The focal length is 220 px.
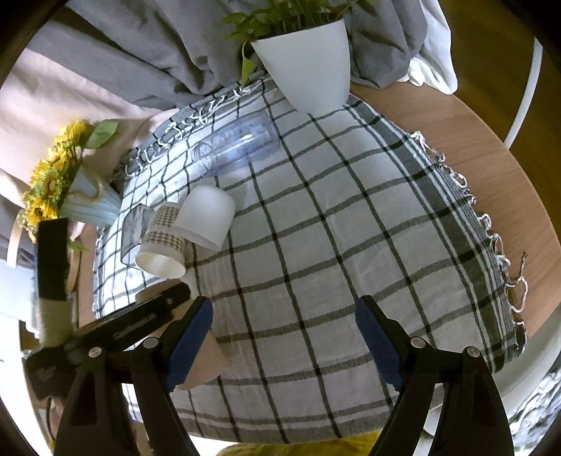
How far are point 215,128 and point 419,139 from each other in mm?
370

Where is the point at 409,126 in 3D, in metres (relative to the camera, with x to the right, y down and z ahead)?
(0.186, -0.168, 0.246)

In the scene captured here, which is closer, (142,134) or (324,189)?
(324,189)

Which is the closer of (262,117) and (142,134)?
(262,117)

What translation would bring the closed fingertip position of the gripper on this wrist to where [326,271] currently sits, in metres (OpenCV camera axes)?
(0.043, -0.005, 0.086)

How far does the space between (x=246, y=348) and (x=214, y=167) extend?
263 millimetres

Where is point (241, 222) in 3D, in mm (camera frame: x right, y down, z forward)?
(-53, -23, 273)

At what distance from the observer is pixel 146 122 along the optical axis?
1.359ft

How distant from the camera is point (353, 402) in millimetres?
157

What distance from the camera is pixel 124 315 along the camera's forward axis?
0.099 metres

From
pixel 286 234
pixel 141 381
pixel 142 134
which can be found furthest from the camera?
pixel 142 134

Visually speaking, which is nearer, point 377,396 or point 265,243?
point 377,396

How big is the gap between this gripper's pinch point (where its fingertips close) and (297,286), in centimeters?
9.2

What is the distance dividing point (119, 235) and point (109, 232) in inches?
3.00

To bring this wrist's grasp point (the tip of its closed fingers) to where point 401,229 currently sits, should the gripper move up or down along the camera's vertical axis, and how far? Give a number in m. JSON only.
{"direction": "up", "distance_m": 0.048}

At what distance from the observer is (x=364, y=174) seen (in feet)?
0.783

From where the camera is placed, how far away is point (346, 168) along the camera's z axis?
25.0 centimetres

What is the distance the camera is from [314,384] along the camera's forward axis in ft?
0.581

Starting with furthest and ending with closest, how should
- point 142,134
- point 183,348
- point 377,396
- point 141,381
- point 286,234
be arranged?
point 142,134 > point 286,234 > point 377,396 > point 183,348 > point 141,381

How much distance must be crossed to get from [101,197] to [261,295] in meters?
0.441

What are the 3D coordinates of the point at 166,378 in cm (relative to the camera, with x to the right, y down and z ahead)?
(-4.1, 4.8, 5.6)

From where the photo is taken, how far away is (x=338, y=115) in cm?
28.7

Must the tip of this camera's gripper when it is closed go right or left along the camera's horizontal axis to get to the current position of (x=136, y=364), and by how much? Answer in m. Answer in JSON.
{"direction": "left", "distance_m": 0.054}

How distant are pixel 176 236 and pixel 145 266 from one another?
0.063 metres

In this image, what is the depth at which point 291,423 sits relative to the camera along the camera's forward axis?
16.6cm

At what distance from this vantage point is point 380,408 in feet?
0.477

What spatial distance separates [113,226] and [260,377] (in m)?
0.483
